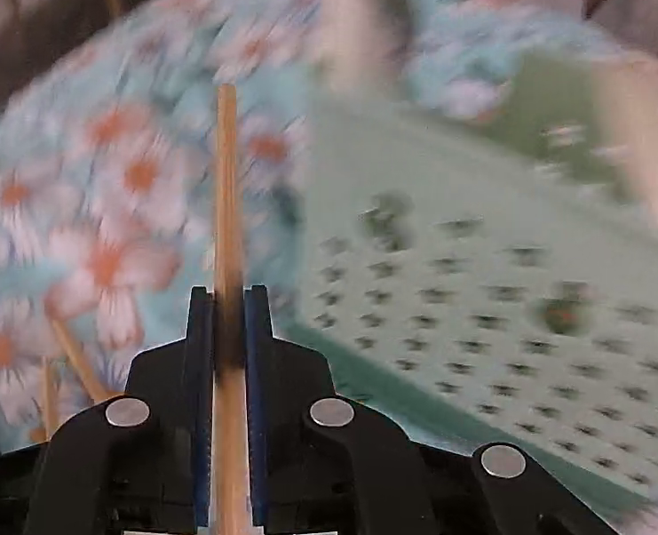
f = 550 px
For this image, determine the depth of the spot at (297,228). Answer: 28.6 cm.
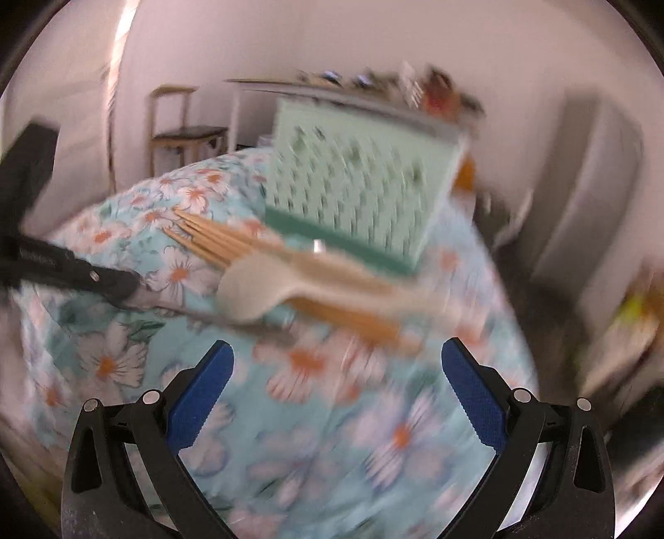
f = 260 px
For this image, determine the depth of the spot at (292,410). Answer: 12.3 cm.
